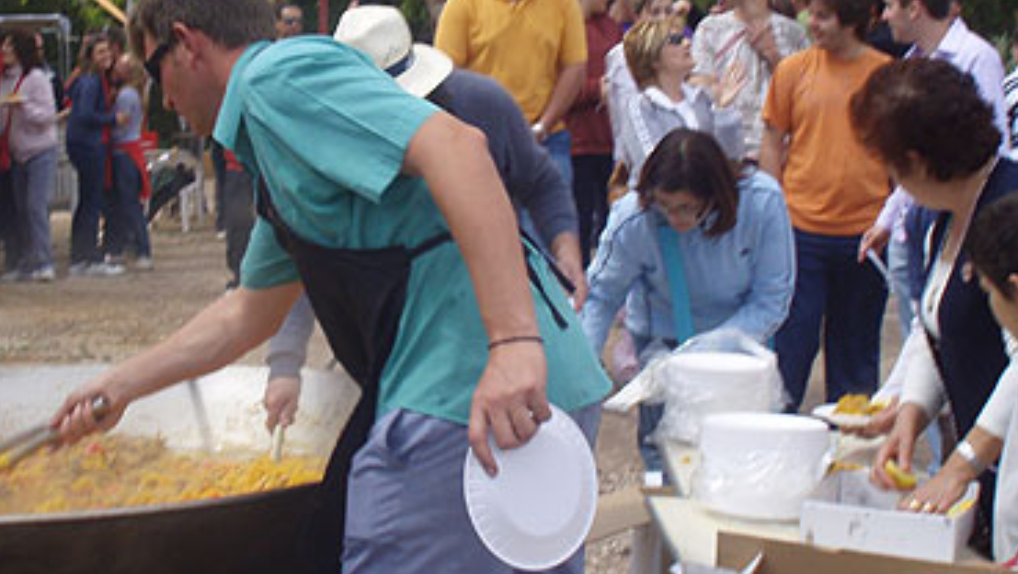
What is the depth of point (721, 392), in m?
3.475
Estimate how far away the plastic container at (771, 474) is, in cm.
287.5
